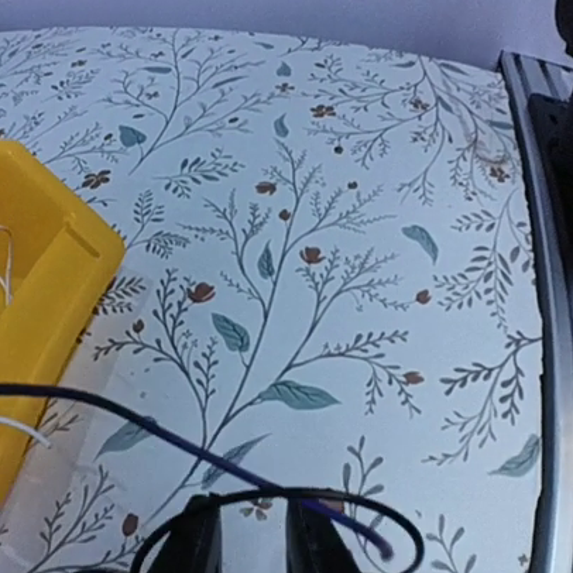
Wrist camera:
Q1. Where along the depth axis is the yellow bin at (45, 292), counting from the camera (centimetres)? Just the number.
A1. 16.7

Q2. For alignment with the yellow bin at (45, 292), is a left correction of the hand required? (yes/no)
A2. Yes

